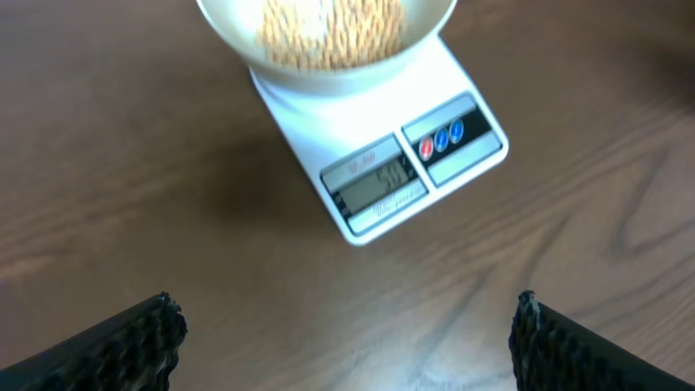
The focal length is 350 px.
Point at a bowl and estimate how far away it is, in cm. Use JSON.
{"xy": [232, 15], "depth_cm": 24.0}
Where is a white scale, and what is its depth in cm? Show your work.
Pixel: (394, 142)
Endpoints: (301, 164), (460, 68)
Size in the image = sqrt((460 - 301)**2 + (164 - 68)**2) = 186 px
True size ~ 15.2 cm
Depth = focal length * true size / size in the image = 350 * 15.2 / 186 = 28.6 cm
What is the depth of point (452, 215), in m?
0.281
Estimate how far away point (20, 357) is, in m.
0.247
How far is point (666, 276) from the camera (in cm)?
27.5
